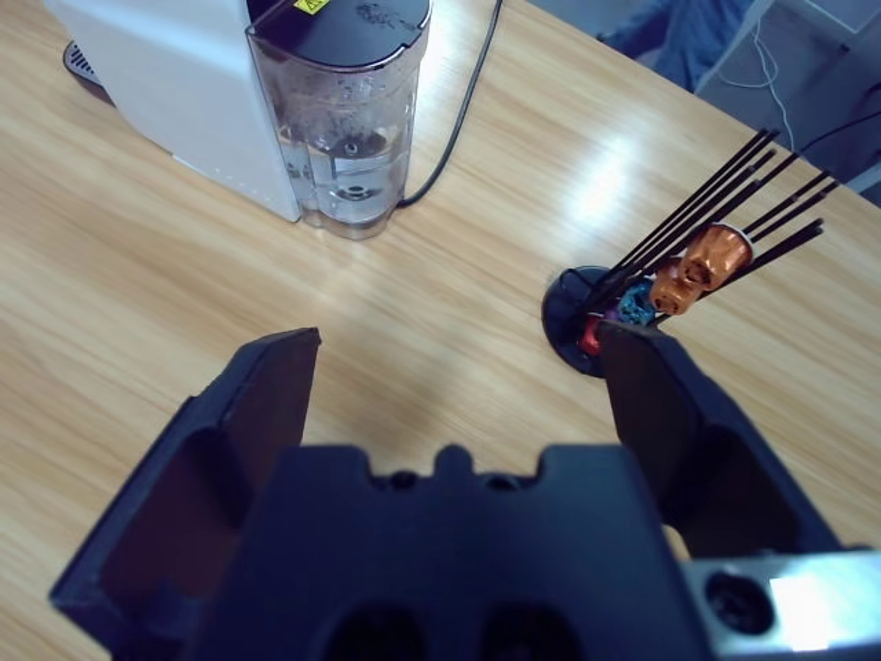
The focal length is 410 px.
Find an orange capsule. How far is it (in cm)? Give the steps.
Position in the image: (720, 251)
Endpoints: (697, 239), (730, 274)
Apparent size = sqrt((730 - 697)**2 + (274 - 239)**2) = 48 px
True size ~ 2.6 cm
Depth = focal length * true size / apparent size = 410 * 2.6 / 48 = 22.2 cm
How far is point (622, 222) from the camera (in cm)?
42.8
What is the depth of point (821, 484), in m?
0.380
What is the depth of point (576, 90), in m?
0.472
